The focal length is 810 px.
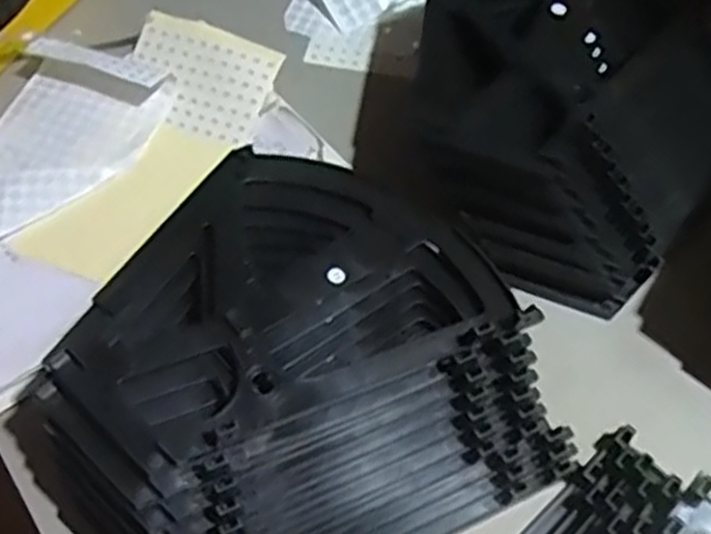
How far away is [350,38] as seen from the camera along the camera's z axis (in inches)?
28.43

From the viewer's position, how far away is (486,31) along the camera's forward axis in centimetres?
60.0

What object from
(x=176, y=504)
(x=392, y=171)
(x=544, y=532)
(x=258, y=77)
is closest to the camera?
(x=176, y=504)

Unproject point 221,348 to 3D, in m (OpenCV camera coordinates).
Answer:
(-0.080, 0.048, 0.473)

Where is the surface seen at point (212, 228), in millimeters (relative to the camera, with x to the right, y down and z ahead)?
(-91, -24, 516)

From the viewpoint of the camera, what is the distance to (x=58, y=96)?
66.6 cm

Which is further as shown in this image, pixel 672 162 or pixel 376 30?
pixel 376 30

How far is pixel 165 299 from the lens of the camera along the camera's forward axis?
1.643ft

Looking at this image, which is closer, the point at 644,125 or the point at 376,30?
the point at 644,125

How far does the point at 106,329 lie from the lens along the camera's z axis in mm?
471

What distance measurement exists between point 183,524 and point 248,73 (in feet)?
1.24

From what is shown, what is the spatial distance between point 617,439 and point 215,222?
290 millimetres

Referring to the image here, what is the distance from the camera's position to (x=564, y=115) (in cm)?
56.2

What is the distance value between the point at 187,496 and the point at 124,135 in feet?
1.05

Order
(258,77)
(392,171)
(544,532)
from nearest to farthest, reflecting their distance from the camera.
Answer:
(544,532) < (392,171) < (258,77)

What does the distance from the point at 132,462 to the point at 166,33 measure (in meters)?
0.38

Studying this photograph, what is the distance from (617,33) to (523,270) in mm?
204

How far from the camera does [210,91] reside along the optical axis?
663mm

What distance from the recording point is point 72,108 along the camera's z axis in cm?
65.9

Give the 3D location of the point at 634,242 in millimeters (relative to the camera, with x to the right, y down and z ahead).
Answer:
(198, -17, 588)

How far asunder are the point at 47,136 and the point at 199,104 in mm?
124

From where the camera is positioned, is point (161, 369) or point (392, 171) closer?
point (161, 369)

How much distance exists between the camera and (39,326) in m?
0.56
